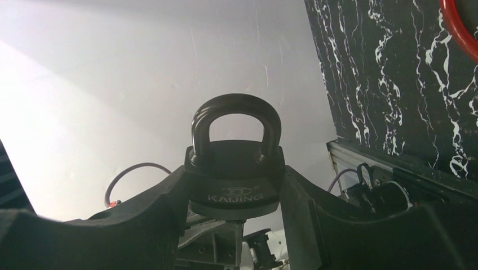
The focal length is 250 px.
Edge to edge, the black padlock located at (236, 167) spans 54 millimeters.
